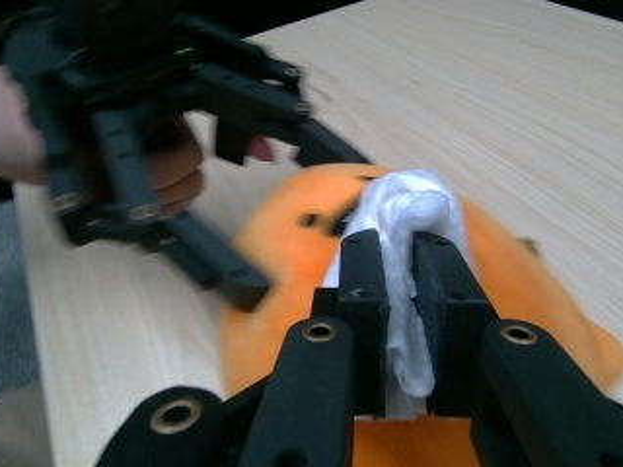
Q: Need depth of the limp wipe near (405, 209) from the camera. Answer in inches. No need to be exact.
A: The z-distance from the camera to the limp wipe near (405, 209) is 4 inches.
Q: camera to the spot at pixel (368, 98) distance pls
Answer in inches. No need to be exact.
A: The estimated depth of the spot at pixel (368, 98) from the camera is 15 inches.
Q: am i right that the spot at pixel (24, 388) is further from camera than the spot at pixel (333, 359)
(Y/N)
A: Y
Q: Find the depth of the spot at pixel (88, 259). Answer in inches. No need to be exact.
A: Measured from the camera, the spot at pixel (88, 259) is 11 inches away.
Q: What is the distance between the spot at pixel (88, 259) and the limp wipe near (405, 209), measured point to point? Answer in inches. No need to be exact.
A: The spot at pixel (88, 259) and the limp wipe near (405, 209) sit about 10 inches from each other.
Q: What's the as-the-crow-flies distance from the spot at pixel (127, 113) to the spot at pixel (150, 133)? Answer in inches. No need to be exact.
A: The spot at pixel (127, 113) and the spot at pixel (150, 133) are 1 inch apart.
